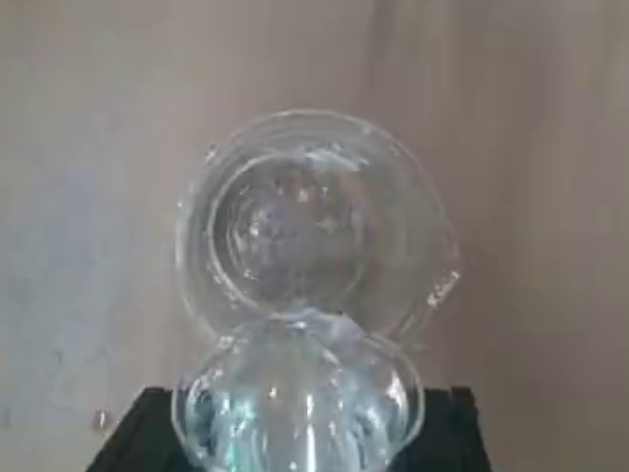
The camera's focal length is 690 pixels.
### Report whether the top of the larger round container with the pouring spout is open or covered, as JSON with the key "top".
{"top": "open"}

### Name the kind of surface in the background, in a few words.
A plain, brownish-grey tabletop

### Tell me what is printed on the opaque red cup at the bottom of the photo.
The cup-like vessel at the bottom is clear and see-through, not opaque red.

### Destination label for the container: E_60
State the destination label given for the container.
The container's destination label is E_60.

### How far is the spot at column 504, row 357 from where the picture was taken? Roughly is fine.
The camera is 303 mm from the spot at column 504, row 357.

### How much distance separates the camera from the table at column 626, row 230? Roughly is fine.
About 305 mm.

